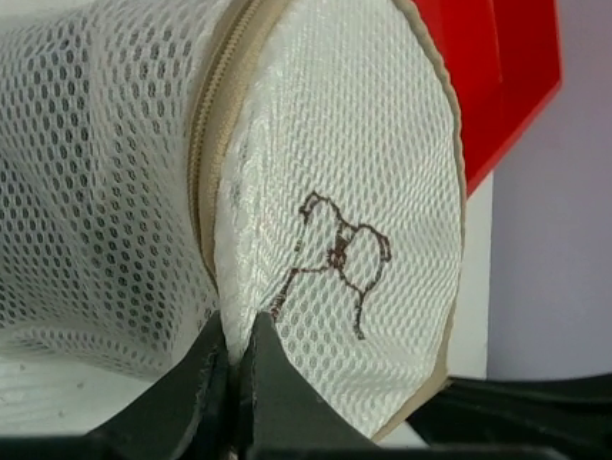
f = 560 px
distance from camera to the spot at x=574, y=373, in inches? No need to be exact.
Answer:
30 in
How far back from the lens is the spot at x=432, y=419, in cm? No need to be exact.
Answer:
24 cm
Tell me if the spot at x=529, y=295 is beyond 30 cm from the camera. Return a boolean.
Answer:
true
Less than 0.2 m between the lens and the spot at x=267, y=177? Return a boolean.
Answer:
true
